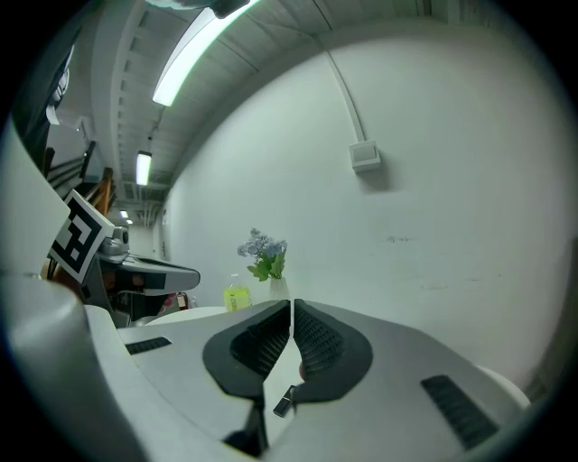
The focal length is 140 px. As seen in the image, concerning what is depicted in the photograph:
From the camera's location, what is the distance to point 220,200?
34.80 inches

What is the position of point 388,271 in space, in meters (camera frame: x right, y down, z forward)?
(0.292, 0.114, 0.363)

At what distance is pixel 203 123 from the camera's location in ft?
4.30

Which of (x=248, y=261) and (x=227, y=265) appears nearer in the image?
(x=248, y=261)

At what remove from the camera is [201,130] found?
132.1 cm

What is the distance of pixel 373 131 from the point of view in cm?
37.3

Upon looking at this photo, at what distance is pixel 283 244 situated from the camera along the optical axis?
0.40 meters

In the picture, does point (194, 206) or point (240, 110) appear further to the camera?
point (194, 206)

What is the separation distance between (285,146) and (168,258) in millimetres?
3228

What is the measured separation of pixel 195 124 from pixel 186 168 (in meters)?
0.61

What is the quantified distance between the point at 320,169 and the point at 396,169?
268 millimetres

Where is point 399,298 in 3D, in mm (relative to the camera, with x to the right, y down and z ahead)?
(328, 199, 338)

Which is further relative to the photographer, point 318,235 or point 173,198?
point 173,198

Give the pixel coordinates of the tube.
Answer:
[284, 401]

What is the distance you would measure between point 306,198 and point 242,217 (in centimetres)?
40.4

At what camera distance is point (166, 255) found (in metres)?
2.37

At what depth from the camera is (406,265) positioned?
1.095ft

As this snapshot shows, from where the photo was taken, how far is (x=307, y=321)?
0.09 m
